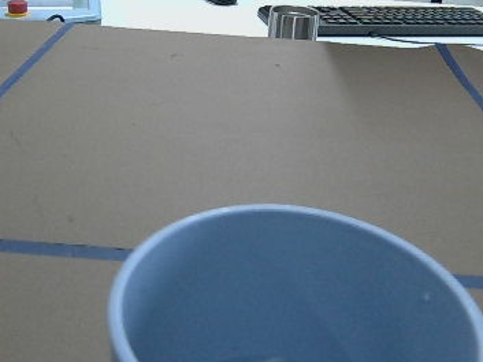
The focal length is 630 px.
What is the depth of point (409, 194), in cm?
39.6
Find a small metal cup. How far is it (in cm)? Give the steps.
Location: (290, 22)
Edge pixels: (268, 22), (318, 22)
Apparent span = 318 - 268 = 50 px
Real span ~ 5.5 cm
Distance from the camera = focal length * real span / apparent span = 630 * 5.5 / 50 = 69.3 cm
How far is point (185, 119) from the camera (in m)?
0.480
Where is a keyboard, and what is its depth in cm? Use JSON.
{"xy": [338, 19], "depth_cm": 110.3}
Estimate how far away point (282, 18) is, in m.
0.713
